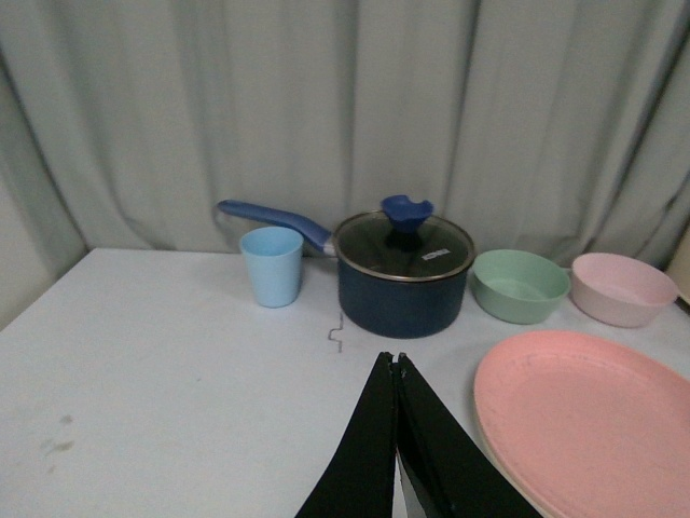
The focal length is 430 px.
Which object lies further away from the lens, pixel (552,280) or the pink plate @ (588,422)? -> The farther one is pixel (552,280).
I want to know how far pixel (111,117) is from the camera. Roughly is fine. -> Depth: 528 mm.
In the actual world, pixel (138,343) is how far from the pink plate @ (588,422)? Roughly is fine. -> roughly 477 mm
Estimate depth: pixel (644,308). Roughly is fine. -> Pixel (644,308) sits about 502 mm away.
